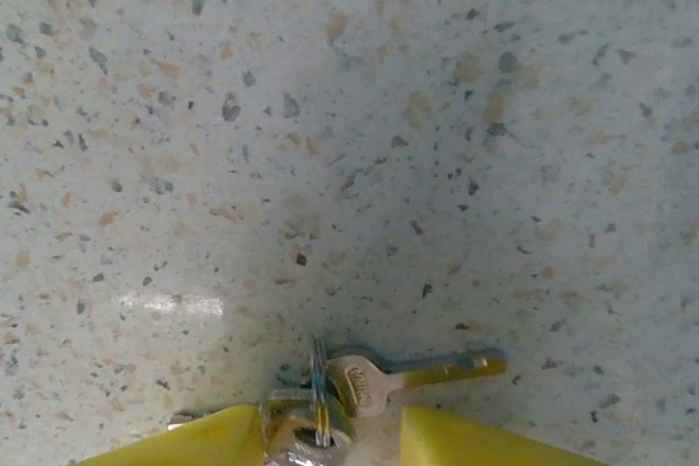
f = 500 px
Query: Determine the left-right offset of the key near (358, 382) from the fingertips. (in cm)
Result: right by 0.5cm
